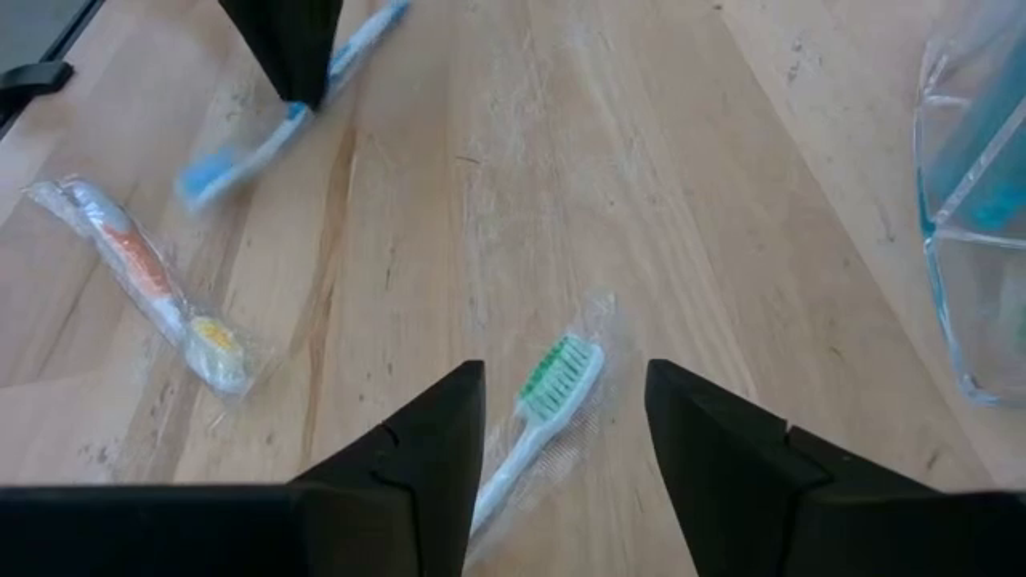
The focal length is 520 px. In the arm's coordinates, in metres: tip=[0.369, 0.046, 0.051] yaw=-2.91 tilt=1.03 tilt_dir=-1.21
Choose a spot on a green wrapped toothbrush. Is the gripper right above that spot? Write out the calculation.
Green wrapped toothbrush: pixel (545, 401)
Where the gripper would land: (587, 463)
Gap right in the picture ≈ -0.010 m
Gap up in the picture ≈ 0.017 m
Picture right, in the arm's axes = (cos(yaw), sin(yaw)) = (cos(-2.91), sin(-2.91)) = (-0.973, -0.230)
Picture up, in the arm's axes = (-sin(yaw), cos(yaw)) = (0.230, -0.973)
Move = gap right × picture right + gap up × picture up = -0.010 × (-0.973, -0.230) + 0.017 × (0.230, -0.973) = (0.014, -0.014) m
Target = tip + move = (0.369, 0.046) + (0.014, -0.014) = (0.383, 0.032) m
Length of the move = √(0.014² + (-0.014)²) = 0.01980 m
Lined up (within 0.02 m)? 0.01980 < 0.02, so yes
